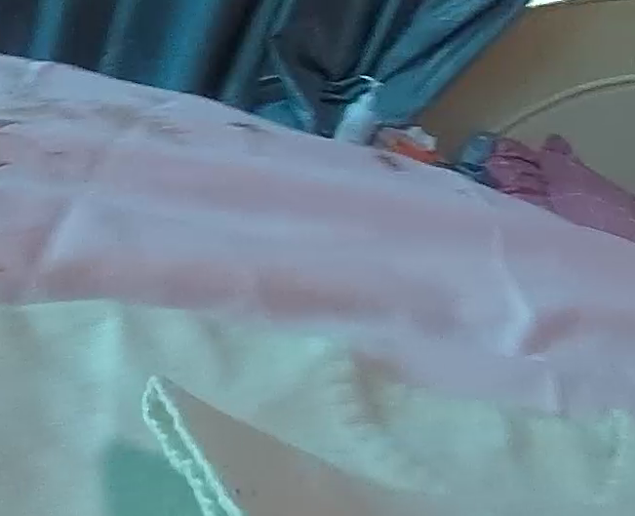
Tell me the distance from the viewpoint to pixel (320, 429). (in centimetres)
Depth: 24.6 centimetres.
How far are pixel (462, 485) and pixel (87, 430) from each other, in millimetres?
Roughly 136 millimetres.
